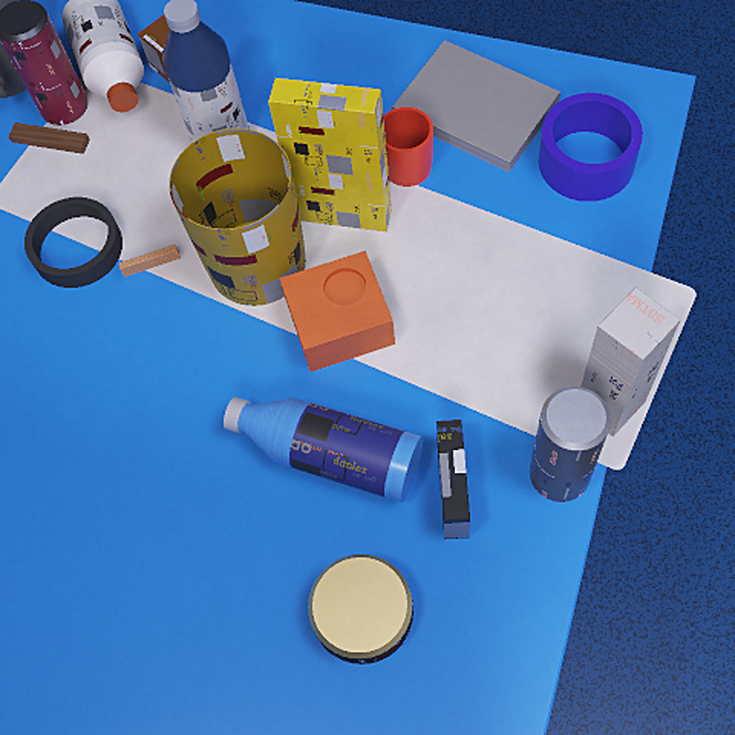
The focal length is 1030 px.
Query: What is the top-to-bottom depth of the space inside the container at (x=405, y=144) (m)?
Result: 0.058
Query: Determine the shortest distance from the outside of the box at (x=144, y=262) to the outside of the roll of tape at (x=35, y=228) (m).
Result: 0.011
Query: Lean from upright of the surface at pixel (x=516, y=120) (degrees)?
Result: 90
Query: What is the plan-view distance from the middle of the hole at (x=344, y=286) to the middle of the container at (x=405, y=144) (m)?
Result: 0.177
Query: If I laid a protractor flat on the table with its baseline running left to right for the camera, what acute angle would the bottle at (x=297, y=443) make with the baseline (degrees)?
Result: 20
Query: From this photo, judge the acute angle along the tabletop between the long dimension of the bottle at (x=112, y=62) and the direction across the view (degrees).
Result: 68
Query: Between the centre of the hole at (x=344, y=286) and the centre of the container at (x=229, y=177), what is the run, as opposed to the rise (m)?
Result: 0.108
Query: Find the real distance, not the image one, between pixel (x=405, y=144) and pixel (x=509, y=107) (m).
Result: 0.113
